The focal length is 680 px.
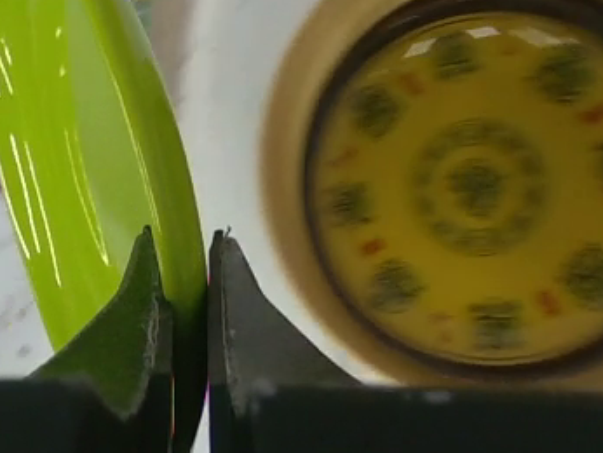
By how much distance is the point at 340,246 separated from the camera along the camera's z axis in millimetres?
310

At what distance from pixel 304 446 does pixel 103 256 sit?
7.04 inches

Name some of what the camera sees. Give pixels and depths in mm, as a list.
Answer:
- lime-green plate (60, 121): 198 mm

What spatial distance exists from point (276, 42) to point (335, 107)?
0.068 m

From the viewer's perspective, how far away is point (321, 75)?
0.319 metres

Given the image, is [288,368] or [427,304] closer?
[288,368]

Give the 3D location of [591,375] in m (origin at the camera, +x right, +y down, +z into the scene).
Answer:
(0.100, 0.051, 0.260)

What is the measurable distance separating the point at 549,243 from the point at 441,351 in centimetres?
5.9

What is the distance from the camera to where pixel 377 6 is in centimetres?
30.4

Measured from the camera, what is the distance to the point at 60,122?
198 mm

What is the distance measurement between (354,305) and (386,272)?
2.0 cm

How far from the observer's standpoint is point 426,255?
0.972 ft

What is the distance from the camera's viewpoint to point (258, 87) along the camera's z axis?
14.07 inches

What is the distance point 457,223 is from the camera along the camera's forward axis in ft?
0.951

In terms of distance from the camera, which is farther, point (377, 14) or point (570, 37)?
point (377, 14)

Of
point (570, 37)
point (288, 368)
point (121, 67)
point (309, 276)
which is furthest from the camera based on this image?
point (309, 276)

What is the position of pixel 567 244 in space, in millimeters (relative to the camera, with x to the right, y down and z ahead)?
(97, 6, 270)

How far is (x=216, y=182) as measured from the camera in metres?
0.370
